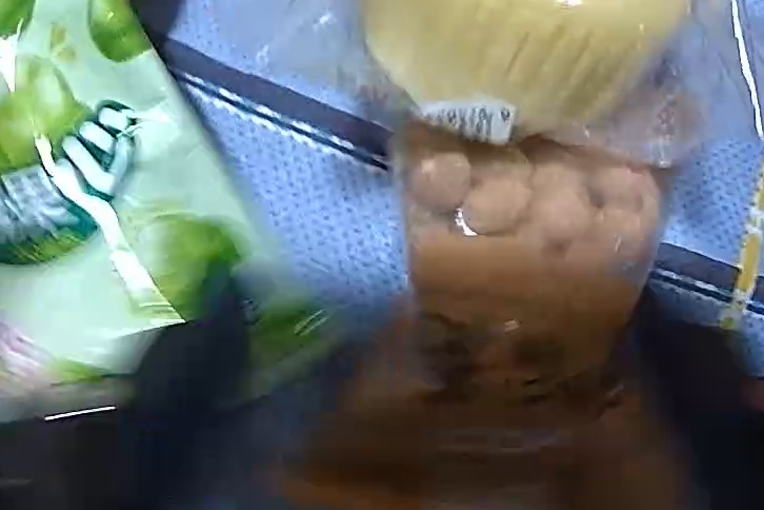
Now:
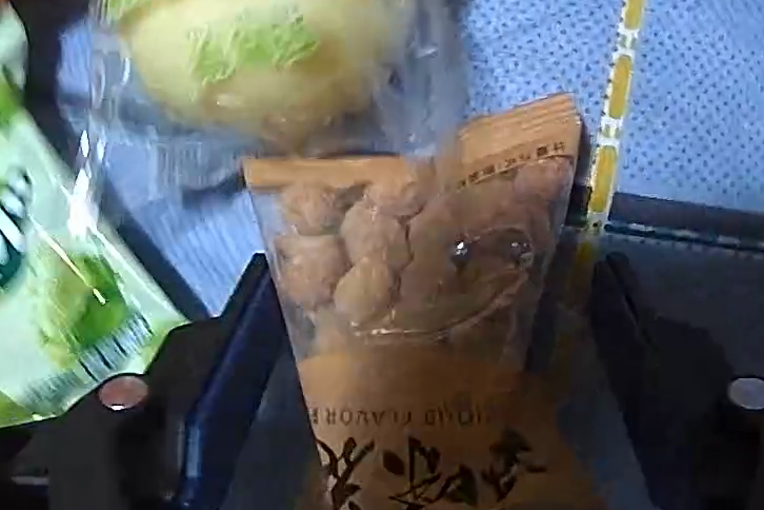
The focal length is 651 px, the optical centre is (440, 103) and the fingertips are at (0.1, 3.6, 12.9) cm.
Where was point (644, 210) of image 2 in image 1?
out of view
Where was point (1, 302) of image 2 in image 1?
[80, 255]
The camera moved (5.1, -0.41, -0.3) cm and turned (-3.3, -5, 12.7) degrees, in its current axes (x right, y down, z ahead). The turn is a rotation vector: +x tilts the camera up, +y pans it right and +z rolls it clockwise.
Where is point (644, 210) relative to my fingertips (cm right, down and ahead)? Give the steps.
Same point in image 1: out of view, so can't triangulate
Estimated depth: about 12.3 cm
Right of the camera: about 4.0 cm
Down from the camera: about 2.1 cm
From the fingertips = (right, down, depth) - fingertips = (4.0, 2.1, 12.3) - (0.1, 3.6, 12.9) = (3.9, -1.5, -0.6) cm
Between the fingers? maybe
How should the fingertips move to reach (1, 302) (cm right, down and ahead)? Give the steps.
Same point in image 1: (80, 255)
Lens distortion: too large to triangulate
Estimated depth: about 12.1 cm
Right of the camera: about -10.2 cm
Down from the camera: about 4.6 cm
From the fingertips = (right, down, depth) - fingertips = (-10.2, 4.6, 12.1) - (0.1, 3.6, 12.9) = (-10.3, 1.0, -0.8) cm
Between the fingers? no
